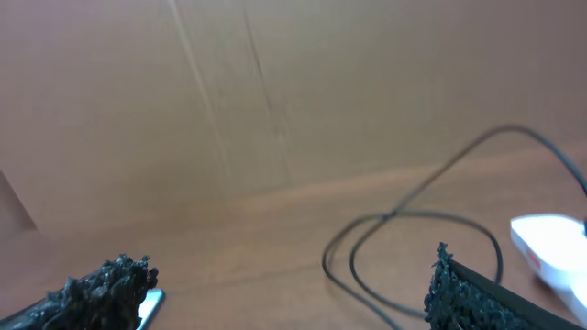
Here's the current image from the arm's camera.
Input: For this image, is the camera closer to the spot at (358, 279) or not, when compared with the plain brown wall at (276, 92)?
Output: Yes
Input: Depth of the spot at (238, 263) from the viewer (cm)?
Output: 46.0 cm
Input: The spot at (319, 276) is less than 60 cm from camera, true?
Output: Yes
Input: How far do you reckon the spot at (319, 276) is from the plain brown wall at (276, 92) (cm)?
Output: 37.2 cm
